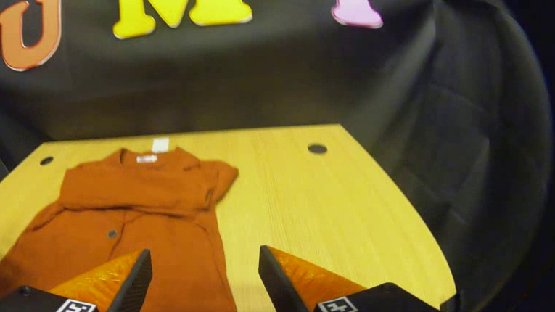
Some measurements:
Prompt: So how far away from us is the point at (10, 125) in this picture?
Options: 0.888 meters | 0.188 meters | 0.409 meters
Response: 0.409 meters

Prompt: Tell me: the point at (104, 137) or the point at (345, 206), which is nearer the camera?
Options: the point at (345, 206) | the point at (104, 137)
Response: the point at (345, 206)

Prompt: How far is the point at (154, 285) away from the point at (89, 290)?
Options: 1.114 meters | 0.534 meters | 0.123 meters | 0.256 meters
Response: 0.256 meters

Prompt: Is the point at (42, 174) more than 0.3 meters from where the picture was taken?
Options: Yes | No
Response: Yes

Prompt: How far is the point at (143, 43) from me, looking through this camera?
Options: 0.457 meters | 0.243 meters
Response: 0.457 meters

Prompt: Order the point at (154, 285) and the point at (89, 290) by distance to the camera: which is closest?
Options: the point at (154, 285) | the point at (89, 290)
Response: the point at (89, 290)

